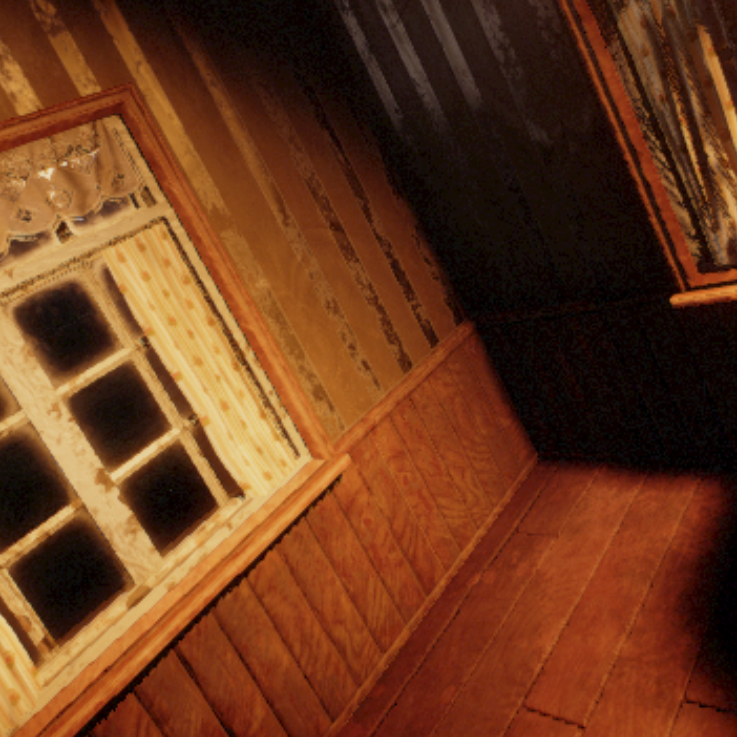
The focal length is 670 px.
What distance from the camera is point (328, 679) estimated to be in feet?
9.00

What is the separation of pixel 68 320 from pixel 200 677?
38156 millimetres

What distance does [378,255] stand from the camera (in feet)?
10.1

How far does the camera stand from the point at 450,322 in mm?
3368

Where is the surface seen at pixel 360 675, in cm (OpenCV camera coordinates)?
(-3, 117, 284)

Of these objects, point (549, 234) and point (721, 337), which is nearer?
point (721, 337)

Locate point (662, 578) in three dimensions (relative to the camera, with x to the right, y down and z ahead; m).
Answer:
(1.09, 0.75, 2.60)

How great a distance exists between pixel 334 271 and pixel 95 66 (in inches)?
48.3

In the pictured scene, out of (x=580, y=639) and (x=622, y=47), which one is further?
(x=580, y=639)

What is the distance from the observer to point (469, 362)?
3378 mm

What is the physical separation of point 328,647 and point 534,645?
2.53 ft

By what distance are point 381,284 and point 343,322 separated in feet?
0.97

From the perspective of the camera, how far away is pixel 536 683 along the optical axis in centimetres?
250

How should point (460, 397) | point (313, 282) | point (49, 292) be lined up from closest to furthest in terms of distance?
point (313, 282) → point (460, 397) → point (49, 292)

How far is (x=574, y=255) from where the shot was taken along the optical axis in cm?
286

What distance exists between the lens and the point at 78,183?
7.17 ft

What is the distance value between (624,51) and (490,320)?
1.45 m

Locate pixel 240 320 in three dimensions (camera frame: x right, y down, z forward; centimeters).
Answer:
(-48, -20, 254)

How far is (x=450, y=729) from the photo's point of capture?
2517mm

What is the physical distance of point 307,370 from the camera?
2803 mm

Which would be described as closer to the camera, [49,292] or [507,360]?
[507,360]

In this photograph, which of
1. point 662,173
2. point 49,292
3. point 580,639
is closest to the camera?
point 662,173

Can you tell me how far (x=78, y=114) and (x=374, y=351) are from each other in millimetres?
1530
